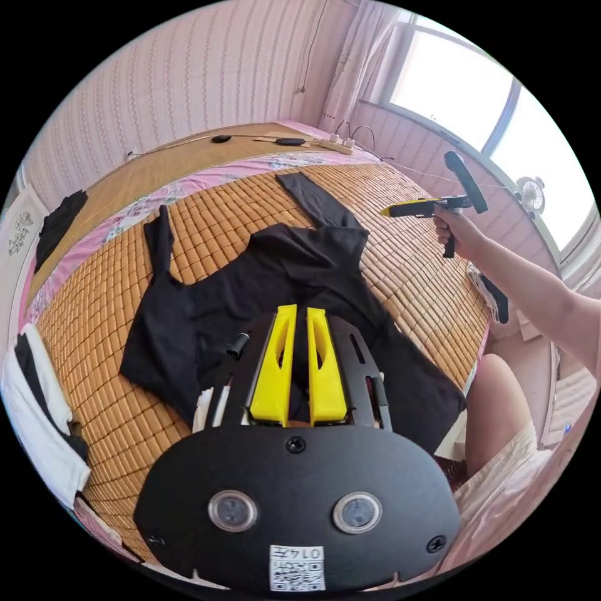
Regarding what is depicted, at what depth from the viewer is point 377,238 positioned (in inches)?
15.43

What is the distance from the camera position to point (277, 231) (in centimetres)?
31.9

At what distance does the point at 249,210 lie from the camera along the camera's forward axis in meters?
0.362

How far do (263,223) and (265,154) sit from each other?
1.513 ft

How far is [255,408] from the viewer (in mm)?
61

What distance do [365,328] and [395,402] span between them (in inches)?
5.03

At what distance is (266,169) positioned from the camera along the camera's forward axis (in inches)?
18.56

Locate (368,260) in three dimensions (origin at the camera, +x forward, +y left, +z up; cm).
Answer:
(35.1, -13.7, 9.9)

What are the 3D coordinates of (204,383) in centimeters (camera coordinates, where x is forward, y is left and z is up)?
(19.9, 13.1, -10.1)

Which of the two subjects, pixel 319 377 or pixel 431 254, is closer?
pixel 319 377

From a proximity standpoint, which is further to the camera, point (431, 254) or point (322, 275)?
point (431, 254)

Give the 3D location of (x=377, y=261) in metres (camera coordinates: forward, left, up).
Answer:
(0.356, -0.160, 0.100)

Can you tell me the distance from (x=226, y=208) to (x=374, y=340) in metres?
0.419

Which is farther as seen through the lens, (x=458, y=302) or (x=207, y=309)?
(x=458, y=302)

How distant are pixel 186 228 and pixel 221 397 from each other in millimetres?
398

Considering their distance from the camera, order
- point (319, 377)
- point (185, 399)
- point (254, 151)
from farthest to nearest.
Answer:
1. point (254, 151)
2. point (185, 399)
3. point (319, 377)

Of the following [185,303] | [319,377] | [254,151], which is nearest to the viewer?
[319,377]

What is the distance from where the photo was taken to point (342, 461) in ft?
0.133

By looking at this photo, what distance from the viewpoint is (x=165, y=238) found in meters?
0.287

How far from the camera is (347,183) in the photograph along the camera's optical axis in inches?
19.61

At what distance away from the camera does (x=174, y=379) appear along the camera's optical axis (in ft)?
0.618

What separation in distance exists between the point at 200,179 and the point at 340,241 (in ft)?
1.593

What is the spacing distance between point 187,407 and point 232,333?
12.4 cm
